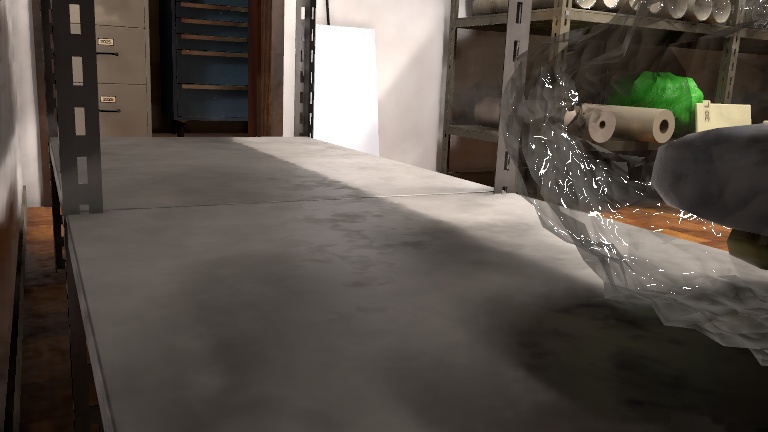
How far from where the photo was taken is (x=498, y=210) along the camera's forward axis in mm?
814

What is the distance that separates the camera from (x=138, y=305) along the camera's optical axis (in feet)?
1.429

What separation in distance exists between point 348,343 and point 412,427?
0.099 m

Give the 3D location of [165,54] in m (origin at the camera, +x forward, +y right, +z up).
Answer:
(4.280, -1.406, 1.040)

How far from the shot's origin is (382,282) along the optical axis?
50.7cm

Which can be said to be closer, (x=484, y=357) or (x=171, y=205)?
(x=484, y=357)

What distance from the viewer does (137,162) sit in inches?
42.72

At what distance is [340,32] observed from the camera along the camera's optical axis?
237.2cm

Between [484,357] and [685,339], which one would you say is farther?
[685,339]

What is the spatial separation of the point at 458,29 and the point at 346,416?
8.203ft

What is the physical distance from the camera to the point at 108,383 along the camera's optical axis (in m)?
0.327

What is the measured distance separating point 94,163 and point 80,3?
0.158 meters

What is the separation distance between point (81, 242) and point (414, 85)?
212.3 cm

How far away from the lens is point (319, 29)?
7.662 feet

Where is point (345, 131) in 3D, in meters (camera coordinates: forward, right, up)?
(2.395, -0.139, 0.304)

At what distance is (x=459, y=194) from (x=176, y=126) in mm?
3964

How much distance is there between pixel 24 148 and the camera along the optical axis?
6.659 ft

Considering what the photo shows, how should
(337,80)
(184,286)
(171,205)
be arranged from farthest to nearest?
(337,80) → (171,205) → (184,286)

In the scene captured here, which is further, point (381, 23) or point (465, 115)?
point (465, 115)

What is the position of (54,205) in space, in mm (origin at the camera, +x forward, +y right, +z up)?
(1432, -709, 23)

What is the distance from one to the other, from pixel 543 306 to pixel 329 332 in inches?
6.28

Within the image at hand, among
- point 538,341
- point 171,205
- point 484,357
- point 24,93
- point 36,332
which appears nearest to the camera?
point 484,357

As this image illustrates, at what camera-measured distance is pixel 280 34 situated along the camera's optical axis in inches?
90.85
